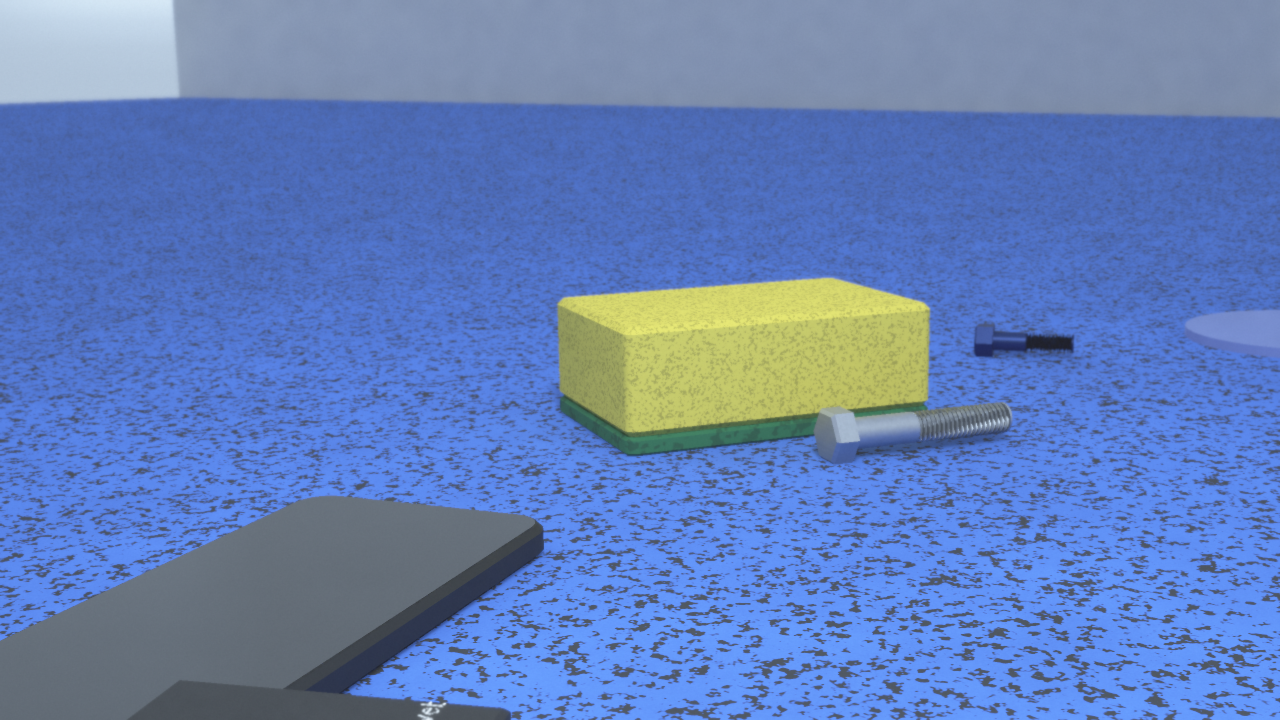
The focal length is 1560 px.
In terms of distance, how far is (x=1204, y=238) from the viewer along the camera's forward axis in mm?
998

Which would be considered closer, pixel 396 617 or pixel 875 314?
pixel 396 617

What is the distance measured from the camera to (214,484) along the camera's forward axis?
1.514 ft

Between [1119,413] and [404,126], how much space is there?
7.739ft

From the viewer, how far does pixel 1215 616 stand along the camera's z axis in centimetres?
34.1

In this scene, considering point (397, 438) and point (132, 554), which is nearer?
point (132, 554)

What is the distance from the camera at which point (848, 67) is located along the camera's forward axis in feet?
10.431

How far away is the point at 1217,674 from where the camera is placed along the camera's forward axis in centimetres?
31.0

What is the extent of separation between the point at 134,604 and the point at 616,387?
0.614 ft

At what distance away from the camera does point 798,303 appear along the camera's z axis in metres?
0.517

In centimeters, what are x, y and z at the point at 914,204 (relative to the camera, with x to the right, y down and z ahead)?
(21.9, -12.4, 124.5)

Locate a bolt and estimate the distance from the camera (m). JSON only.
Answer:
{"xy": [1016, 341], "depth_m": 0.624}

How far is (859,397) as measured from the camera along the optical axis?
50.9cm

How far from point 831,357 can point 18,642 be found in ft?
0.888

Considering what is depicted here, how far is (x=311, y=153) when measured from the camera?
204.2cm

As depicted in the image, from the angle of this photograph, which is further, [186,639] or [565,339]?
[565,339]

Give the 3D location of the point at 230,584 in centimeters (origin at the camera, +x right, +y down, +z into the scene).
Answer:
(-9.1, 5.0, 34.8)

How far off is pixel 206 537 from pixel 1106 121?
91.30 inches
